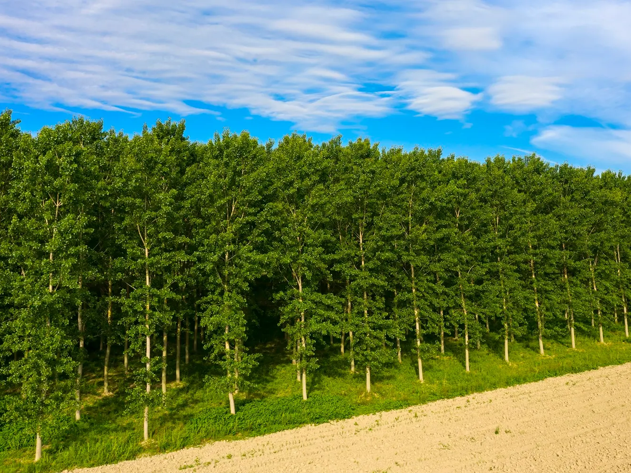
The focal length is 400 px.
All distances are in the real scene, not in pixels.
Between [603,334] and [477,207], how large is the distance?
2642cm

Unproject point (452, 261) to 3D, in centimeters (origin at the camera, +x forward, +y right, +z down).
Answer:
(3410, 1186, 213)

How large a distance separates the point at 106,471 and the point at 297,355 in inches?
526

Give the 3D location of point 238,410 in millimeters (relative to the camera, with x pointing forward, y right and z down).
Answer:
(27212, -5319, 11941)

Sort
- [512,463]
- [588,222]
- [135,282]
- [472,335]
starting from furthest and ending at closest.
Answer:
[588,222] > [472,335] > [135,282] > [512,463]

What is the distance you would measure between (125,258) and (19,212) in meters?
7.36

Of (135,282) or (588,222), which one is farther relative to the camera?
(588,222)

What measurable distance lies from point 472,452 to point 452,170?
1083 inches

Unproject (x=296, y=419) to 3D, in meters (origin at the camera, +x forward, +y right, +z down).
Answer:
(25.87, -1.25, 11.95)

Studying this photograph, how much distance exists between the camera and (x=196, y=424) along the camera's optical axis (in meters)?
25.0

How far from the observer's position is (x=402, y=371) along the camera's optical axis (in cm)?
3510

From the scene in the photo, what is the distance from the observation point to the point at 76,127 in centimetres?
3233

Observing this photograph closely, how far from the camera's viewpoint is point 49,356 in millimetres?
21120

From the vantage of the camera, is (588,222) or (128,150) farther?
(588,222)

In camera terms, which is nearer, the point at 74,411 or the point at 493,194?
the point at 74,411

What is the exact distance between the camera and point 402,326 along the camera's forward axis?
32699 millimetres

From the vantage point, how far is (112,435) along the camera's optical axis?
77.8 ft

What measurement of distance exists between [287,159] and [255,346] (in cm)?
2090

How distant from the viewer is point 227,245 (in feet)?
88.7

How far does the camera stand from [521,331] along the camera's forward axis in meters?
37.4

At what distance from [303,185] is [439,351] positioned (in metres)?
22.8

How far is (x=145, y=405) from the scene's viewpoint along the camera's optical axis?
933 inches

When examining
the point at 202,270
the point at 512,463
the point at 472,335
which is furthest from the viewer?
the point at 472,335
